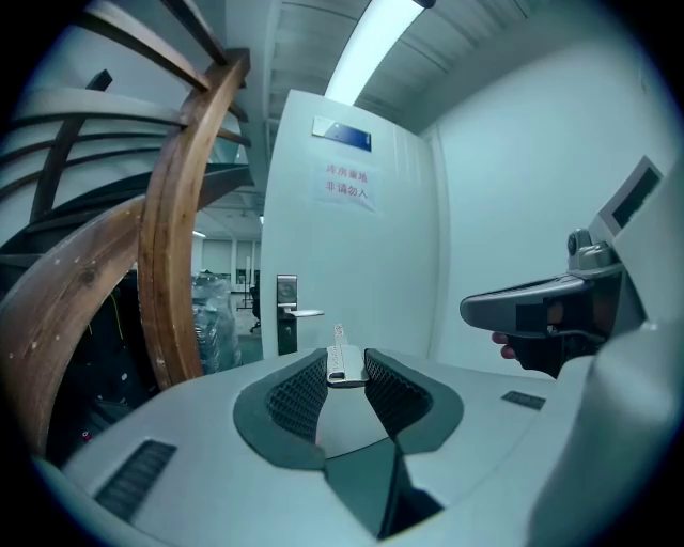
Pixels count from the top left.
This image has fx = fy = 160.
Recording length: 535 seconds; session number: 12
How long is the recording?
535 seconds
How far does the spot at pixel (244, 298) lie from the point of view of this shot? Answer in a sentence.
The image puts the spot at pixel (244, 298) at a depth of 358.9 centimeters.
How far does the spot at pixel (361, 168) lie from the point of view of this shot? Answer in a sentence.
The spot at pixel (361, 168) lies at roughly 63.3 centimeters from the camera.
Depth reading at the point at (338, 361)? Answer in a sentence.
The point at (338, 361) sits 9.9 centimeters from the camera.
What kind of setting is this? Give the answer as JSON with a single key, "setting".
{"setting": "indoors, at a doorway in what looks like an office or storage area"}
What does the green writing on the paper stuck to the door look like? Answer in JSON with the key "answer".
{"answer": "The writing isn't green; it is red, in two lines of Chinese characters."}
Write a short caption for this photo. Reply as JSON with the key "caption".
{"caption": "Wide-angle view from a gripper facing a pale door with a printed notice, beside a curved wooden frame"}
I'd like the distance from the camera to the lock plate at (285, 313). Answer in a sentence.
From the viewpoint of this photo, the lock plate at (285, 313) is 53.6 centimeters away.
